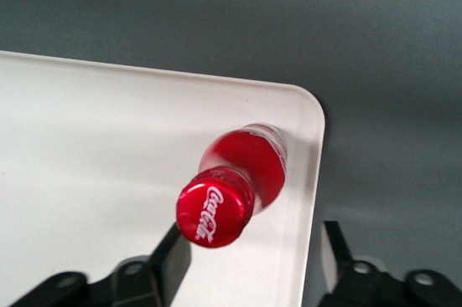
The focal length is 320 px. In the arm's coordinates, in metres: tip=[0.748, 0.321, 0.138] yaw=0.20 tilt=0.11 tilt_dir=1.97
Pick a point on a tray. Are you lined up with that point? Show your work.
Tray: pixel (103, 140)
Where the gripper would land: (266, 177)
Offset right in the image: about -0.156 m
Offset up in the image: about 0.038 m
Image right, in the arm's axes = (cos(yaw), sin(yaw)) = (cos(0.20), sin(0.20)) = (0.980, 0.199)
Image up, in the arm's axes = (-sin(yaw), cos(yaw)) = (-0.199, 0.980)
Move = offset right * image right + offset up * image up = -0.156 * (0.980, 0.199) + 0.038 * (-0.199, 0.980) = (-0.160, 0.006) m
Goal = tip + move = (0.748, 0.321) + (-0.160, 0.006) = (0.588, 0.327) m
Distance to move = sqrt((-0.160)^2 + 0.006^2) = 0.160 m
Lined up (within 0.02 m)? 0.160 >= 0.02, so no
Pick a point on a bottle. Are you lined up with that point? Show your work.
Bottle: pixel (239, 180)
Where the gripper would land: (266, 177)
Offset right in the image: about -0.002 m
Offset up in the image: about 0.032 m
Image right, in the arm's axes = (cos(yaw), sin(yaw)) = (cos(0.20), sin(0.20)) = (0.980, 0.199)
Image up, in the arm's axes = (-sin(yaw), cos(yaw)) = (-0.199, 0.980)
Move = offset right * image right + offset up * image up = -0.002 * (0.980, 0.199) + 0.032 * (-0.199, 0.980) = (-0.008, 0.031) m
Goal = tip + move = (0.748, 0.321) + (-0.008, 0.031) = (0.740, 0.352) m
Distance to move = sqrt((-0.008)^2 + 0.031^2) = 0.032 m
Lined up (within 0.02 m)? 0.032 >= 0.02, so no
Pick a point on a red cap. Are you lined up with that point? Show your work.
Red cap: pixel (215, 203)
Where the gripper would land: (266, 177)
Offset right in the image: about -0.009 m
Offset up in the image: about 0.024 m (measured in the arm's xy plane; from this camera angle, the point appears below the landing spot)
Image right, in the arm's axes = (cos(yaw), sin(yaw)) = (cos(0.20), sin(0.20)) = (0.980, 0.199)
Image up, in the arm's axes = (-sin(yaw), cos(yaw)) = (-0.199, 0.980)
Move = offset right * image right + offset up * image up = -0.009 * (0.980, 0.199) + 0.024 * (-0.199, 0.980) = (-0.014, 0.022) m
Goal = tip + move = (0.748, 0.321) + (-0.014, 0.022) = (0.734, 0.343) m
Distance to move = sqrt((-0.014)^2 + 0.022^2) = 0.026 m
Lined up (within 0.02 m)? 0.026 >= 0.02, so no
